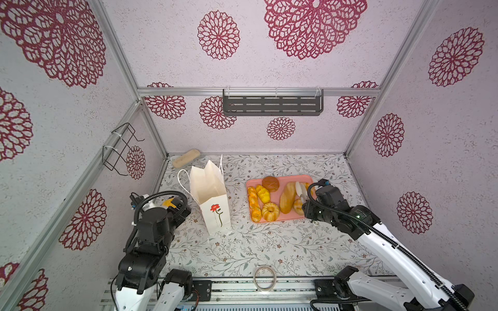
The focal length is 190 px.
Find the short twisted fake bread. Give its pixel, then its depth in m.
(263, 193), 1.006 m
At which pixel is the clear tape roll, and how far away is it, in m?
(274, 273), 0.780 m
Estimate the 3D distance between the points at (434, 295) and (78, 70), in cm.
113.0
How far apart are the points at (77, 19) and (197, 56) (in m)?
0.40
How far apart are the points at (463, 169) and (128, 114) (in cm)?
129.5
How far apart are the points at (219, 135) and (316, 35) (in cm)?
68.7
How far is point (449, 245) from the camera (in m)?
0.66
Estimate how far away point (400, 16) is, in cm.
73.7
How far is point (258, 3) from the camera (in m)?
0.70
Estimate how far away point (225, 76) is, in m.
0.90
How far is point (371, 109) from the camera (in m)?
1.01
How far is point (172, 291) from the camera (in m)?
0.61
